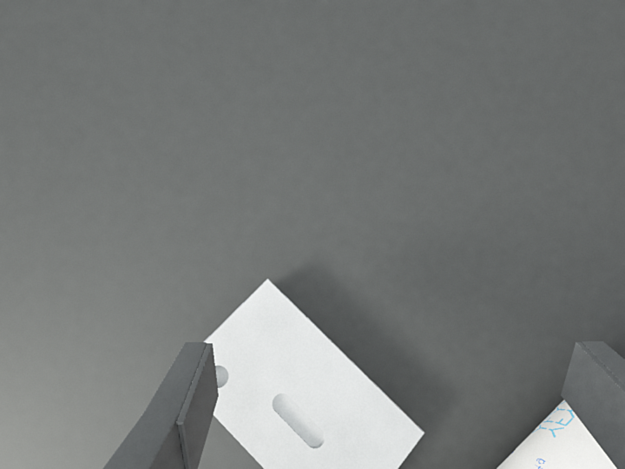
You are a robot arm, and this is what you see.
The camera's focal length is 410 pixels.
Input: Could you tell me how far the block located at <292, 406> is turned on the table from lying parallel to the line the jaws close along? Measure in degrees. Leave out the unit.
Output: 44
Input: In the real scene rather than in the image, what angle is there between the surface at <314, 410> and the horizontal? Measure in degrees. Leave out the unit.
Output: 0
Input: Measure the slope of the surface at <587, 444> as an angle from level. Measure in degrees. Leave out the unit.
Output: 56
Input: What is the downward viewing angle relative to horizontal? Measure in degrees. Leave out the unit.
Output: 72
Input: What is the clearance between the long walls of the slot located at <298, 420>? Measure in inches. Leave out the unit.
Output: 0.3
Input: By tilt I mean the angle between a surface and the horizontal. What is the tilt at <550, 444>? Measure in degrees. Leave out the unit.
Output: 77
